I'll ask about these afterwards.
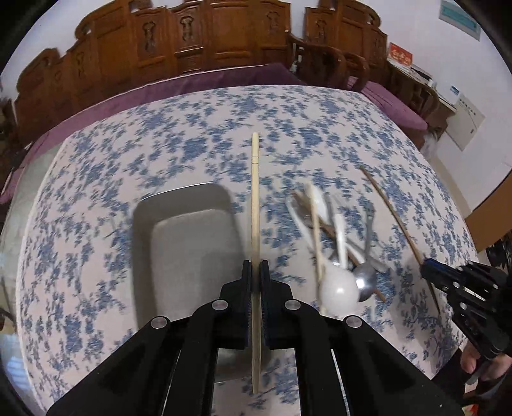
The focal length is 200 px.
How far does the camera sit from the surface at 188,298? About 206 millimeters.
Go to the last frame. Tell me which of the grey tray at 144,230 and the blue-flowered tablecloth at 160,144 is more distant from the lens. The blue-flowered tablecloth.
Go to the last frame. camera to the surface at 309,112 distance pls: About 422 millimeters.
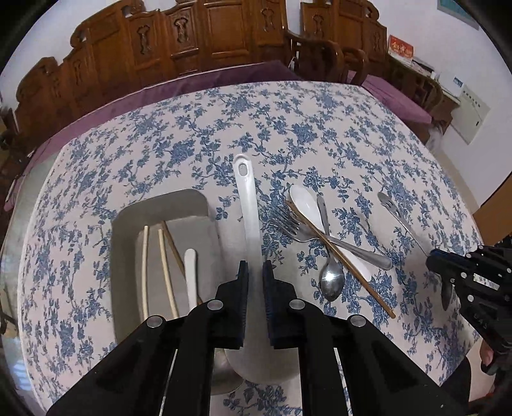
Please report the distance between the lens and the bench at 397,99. About 704 millimeters.
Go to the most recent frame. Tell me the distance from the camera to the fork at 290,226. About 246 millimeters.
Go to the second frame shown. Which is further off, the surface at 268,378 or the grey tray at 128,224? The grey tray at 128,224.
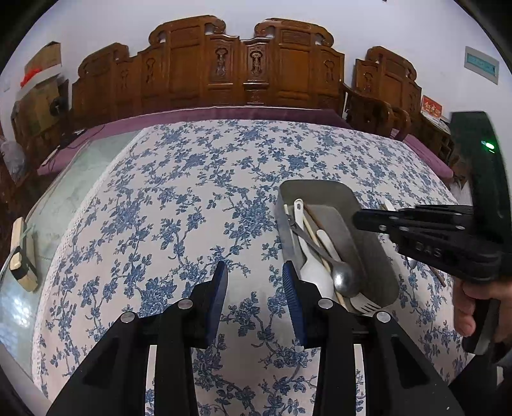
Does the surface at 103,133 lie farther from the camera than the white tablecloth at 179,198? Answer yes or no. Yes.
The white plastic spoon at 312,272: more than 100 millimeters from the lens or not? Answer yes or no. Yes.
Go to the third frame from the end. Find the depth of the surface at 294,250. About 246 millimeters.
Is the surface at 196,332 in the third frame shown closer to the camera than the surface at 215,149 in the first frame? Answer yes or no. Yes.
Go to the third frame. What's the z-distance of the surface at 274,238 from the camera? About 284 millimeters.
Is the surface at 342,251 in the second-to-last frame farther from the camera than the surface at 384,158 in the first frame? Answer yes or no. No.
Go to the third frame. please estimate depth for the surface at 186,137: About 501 millimeters.
